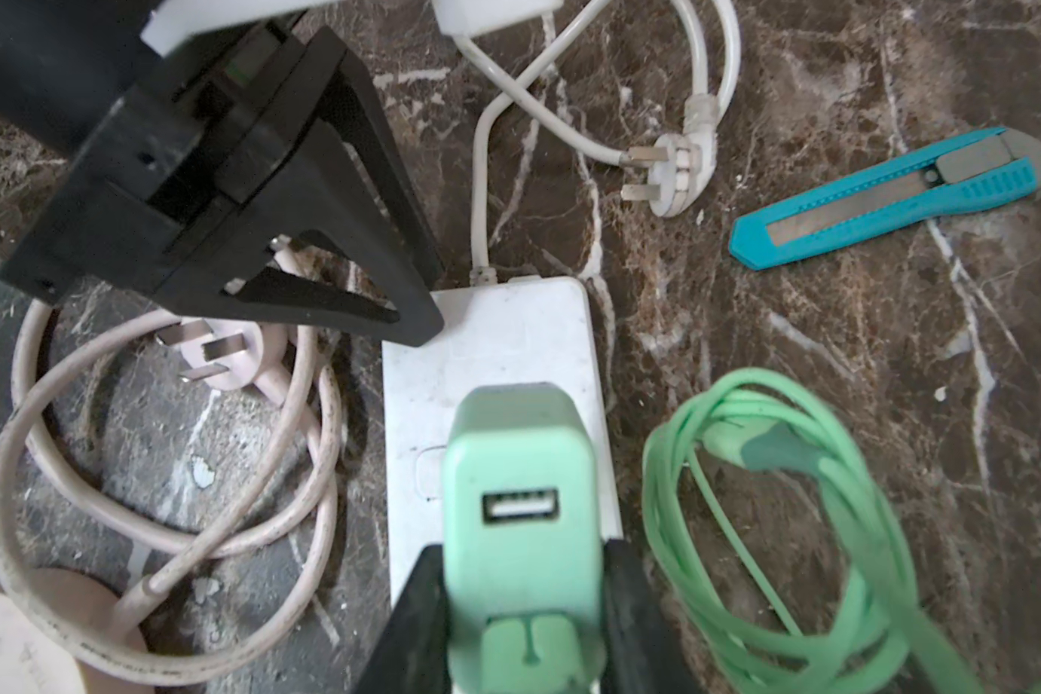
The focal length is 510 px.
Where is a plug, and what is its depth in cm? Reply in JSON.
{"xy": [680, 160], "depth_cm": 20.7}
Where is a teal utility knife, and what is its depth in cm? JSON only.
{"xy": [991, 166], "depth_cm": 22.8}
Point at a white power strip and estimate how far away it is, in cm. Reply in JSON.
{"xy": [514, 336], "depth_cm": 18.6}
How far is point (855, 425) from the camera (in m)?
0.210
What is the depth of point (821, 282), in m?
0.227
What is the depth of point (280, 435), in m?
0.187
